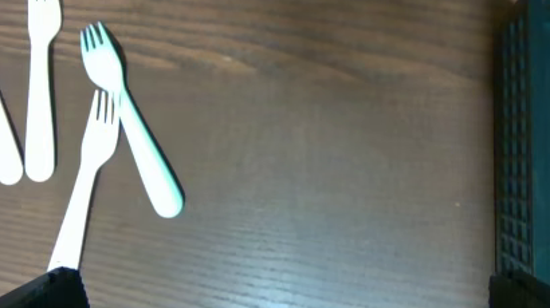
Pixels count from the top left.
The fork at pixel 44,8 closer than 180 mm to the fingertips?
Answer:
No.
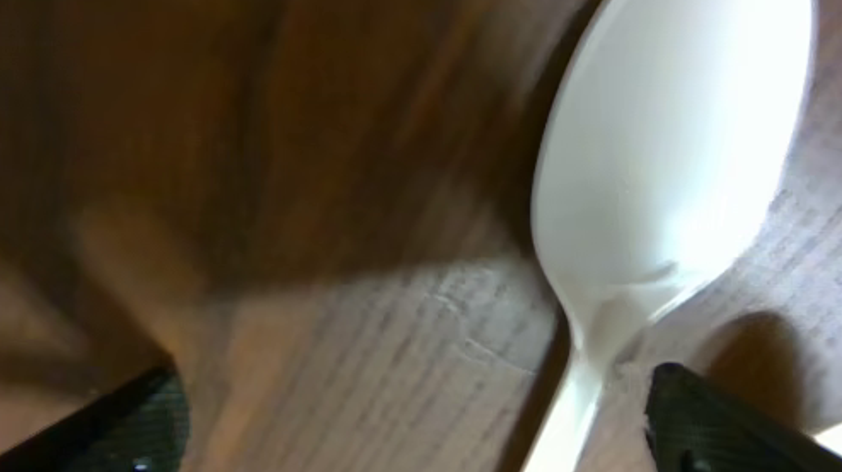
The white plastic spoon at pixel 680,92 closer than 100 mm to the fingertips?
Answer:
Yes.
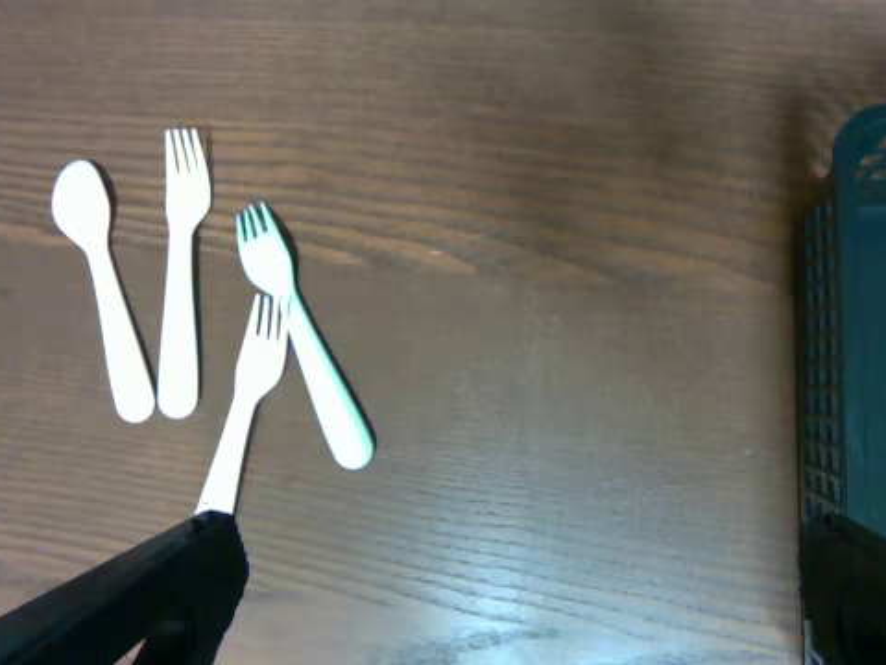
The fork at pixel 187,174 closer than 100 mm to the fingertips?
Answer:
No.
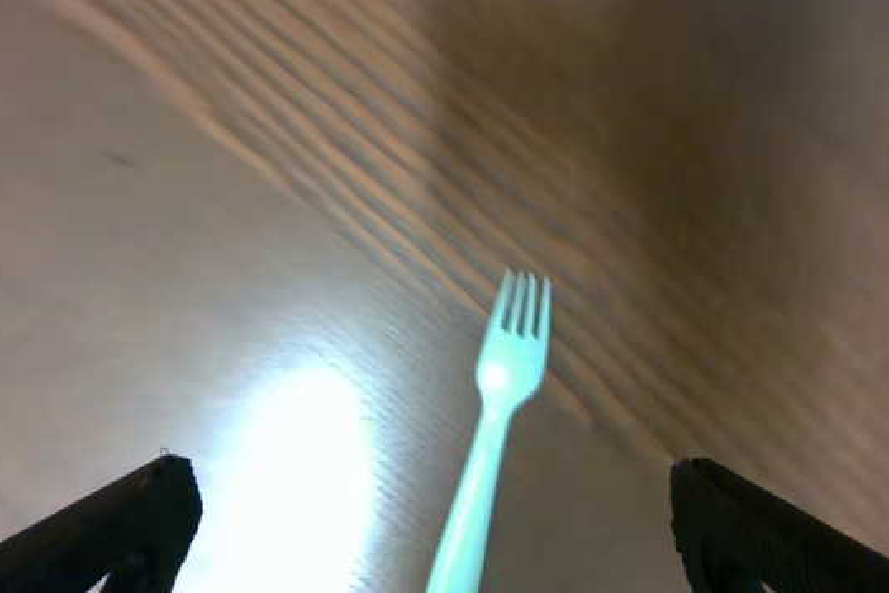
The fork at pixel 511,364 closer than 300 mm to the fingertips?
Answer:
Yes.
